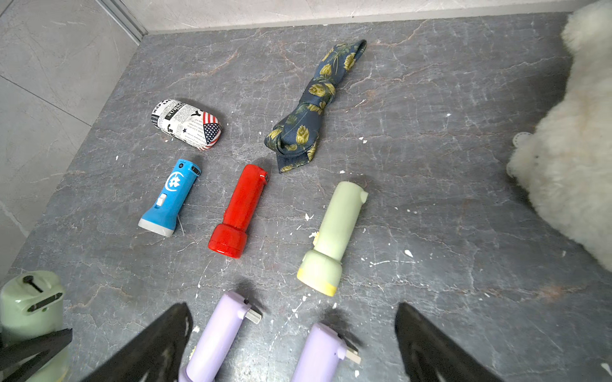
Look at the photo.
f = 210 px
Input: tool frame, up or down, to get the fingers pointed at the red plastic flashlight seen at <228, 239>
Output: down
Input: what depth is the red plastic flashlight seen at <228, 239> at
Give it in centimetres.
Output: 27.0
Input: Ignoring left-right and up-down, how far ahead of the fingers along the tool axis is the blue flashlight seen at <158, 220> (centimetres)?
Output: 19.7
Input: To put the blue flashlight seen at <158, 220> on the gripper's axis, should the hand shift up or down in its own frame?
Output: down
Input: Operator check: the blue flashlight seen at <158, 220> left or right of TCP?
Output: left
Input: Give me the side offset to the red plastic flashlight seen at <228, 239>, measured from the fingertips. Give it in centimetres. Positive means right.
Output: -8.6
